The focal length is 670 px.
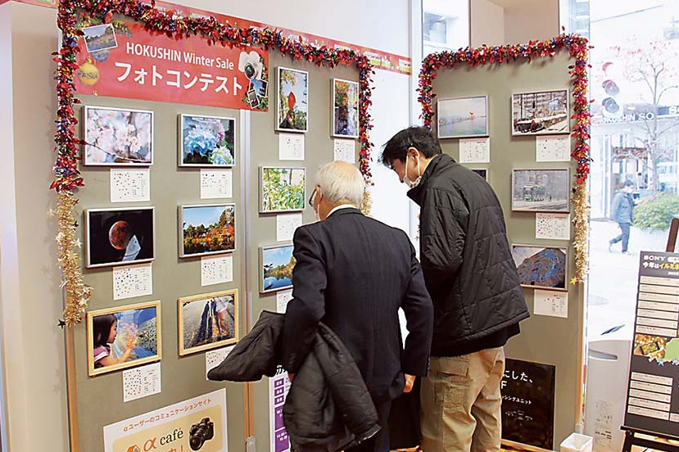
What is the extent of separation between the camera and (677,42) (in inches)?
150

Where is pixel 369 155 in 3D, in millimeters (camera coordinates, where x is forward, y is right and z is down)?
(3816, 174, -405)

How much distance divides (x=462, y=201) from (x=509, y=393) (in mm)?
1514

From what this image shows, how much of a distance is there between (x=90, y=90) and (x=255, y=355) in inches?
47.6

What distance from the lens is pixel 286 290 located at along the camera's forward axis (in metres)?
3.49

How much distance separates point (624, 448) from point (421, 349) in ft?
4.72

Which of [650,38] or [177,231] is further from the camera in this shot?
[650,38]

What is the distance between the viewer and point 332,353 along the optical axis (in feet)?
7.59

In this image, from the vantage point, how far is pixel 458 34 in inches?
192

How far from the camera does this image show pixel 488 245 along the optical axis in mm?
2738

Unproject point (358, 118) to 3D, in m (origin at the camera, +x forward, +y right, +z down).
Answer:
(3.78, 0.11, -0.61)

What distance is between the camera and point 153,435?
2.91 meters

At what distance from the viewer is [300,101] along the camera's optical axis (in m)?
3.44

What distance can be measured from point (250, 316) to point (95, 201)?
101 centimetres

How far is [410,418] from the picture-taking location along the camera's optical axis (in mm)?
2778

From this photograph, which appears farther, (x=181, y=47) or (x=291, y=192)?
(x=291, y=192)

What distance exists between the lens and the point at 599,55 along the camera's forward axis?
4.08 metres

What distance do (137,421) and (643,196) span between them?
3076 millimetres

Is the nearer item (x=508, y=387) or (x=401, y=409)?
(x=401, y=409)

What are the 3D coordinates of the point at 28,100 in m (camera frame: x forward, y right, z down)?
(2.65, -1.23, -0.50)

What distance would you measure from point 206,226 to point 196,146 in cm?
36
